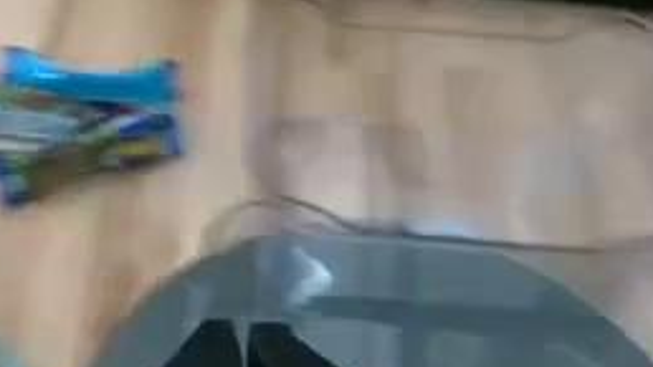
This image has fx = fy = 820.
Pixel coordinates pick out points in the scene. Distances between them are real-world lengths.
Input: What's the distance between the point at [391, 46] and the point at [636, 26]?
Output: It's about 20.0 centimeters.
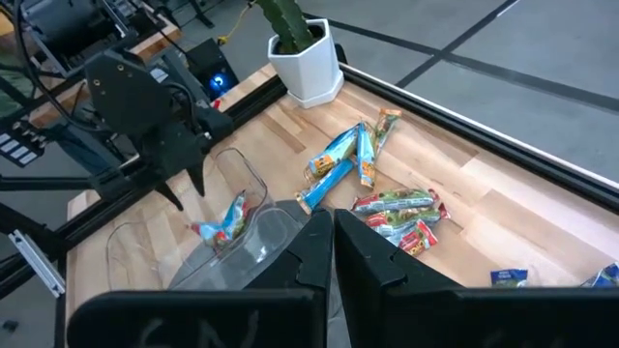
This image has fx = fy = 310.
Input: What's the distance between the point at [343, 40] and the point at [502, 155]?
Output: It's about 237.4 centimeters.
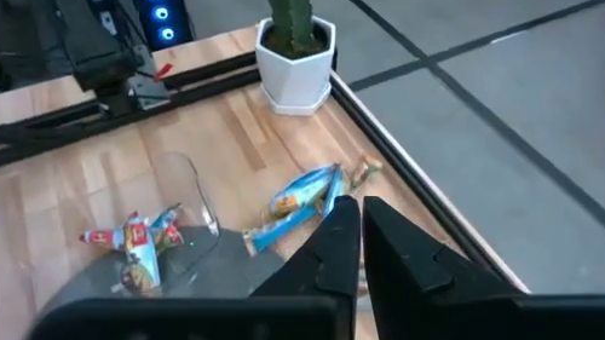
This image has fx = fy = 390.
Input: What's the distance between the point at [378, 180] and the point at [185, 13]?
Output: It's about 174.3 centimeters.
